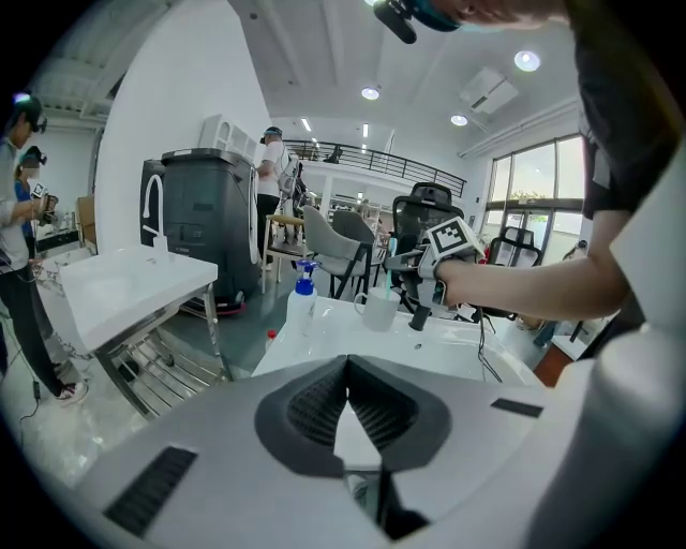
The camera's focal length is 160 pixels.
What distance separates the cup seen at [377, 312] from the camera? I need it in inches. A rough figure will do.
15

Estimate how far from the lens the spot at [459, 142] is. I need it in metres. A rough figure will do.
4.02

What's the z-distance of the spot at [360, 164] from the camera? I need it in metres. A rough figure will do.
5.26

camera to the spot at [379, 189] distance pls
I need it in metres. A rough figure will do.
5.37

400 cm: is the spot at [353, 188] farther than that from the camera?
Yes

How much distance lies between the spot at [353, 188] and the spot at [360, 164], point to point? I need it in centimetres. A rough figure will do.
93

